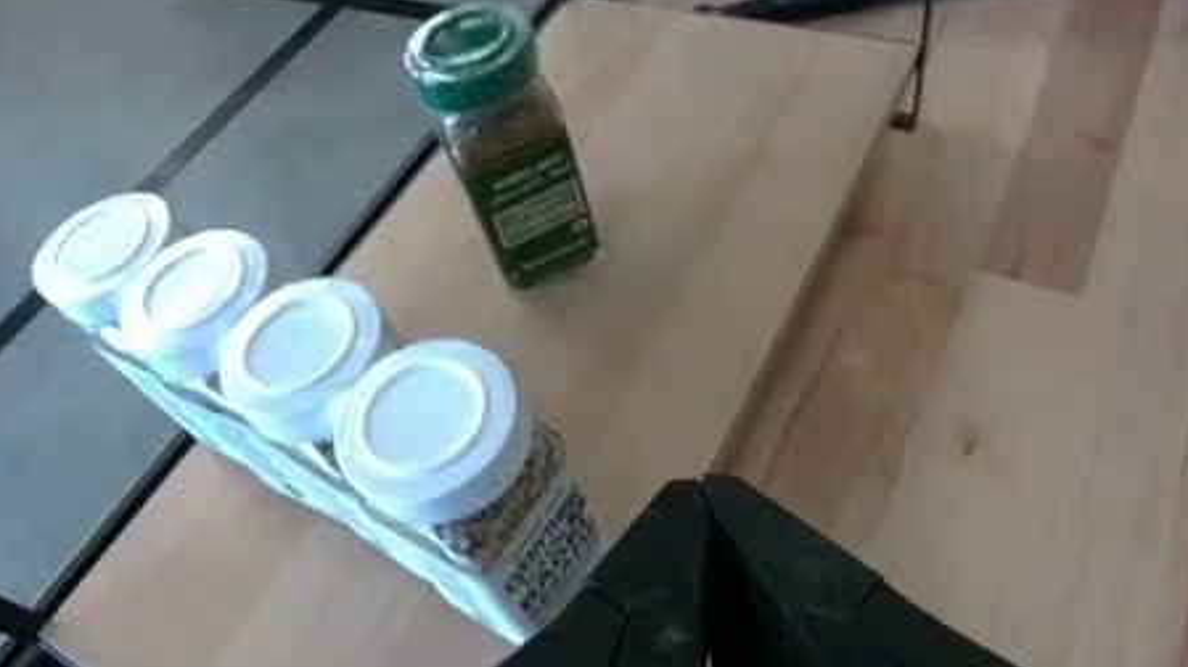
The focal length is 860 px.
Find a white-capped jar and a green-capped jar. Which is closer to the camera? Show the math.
White-capped jar: pixel (453, 461), depth ~ 19.1 cm
Green-capped jar: pixel (469, 56), depth ~ 27.7 cm
Depths: 19.1 < 27.7
Closer to the camera: white-capped jar
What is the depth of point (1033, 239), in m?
0.384
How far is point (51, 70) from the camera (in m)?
2.296
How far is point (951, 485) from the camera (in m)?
0.325
